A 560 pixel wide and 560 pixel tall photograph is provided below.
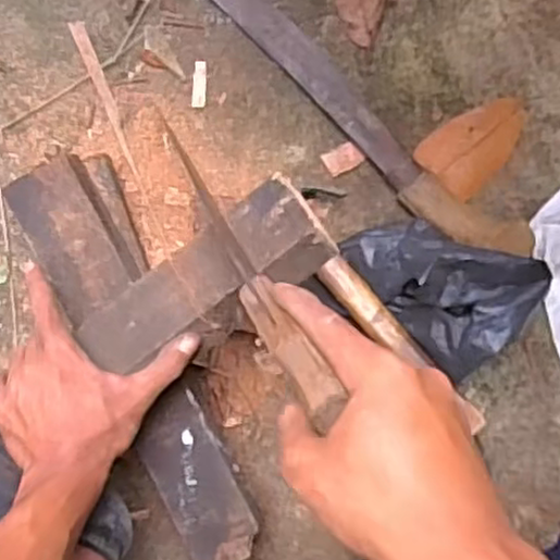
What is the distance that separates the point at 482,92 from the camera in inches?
27.51

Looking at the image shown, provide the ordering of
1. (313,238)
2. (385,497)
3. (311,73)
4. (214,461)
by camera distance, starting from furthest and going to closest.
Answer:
1. (311,73)
2. (214,461)
3. (313,238)
4. (385,497)

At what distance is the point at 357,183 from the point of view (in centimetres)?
69.7

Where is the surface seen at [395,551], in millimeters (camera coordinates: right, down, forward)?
(43, 105, 303)

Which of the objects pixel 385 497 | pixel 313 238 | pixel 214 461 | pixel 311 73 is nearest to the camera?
pixel 385 497

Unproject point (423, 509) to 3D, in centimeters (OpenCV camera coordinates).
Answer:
(5.3, 8.9, 30.6)

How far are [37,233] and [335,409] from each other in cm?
34.1

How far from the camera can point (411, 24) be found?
692mm

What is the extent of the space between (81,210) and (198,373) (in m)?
0.187

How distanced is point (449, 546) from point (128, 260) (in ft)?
1.256

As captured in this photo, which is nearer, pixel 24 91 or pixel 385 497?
pixel 385 497

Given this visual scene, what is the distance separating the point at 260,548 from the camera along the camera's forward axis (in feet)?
2.283

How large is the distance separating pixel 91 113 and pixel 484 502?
481mm

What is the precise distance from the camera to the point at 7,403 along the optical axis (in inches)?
20.20

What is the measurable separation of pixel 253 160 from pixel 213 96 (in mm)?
66

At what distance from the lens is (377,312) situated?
0.649m

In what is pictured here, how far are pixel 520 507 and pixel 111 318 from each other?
1.345ft

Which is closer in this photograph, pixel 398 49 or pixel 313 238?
pixel 313 238

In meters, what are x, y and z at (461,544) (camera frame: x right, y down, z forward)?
(0.066, 0.100, 0.300)

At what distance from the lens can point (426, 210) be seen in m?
0.677

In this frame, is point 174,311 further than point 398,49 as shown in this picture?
No

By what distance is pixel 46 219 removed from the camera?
577 mm

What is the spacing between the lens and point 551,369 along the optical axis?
0.718 m
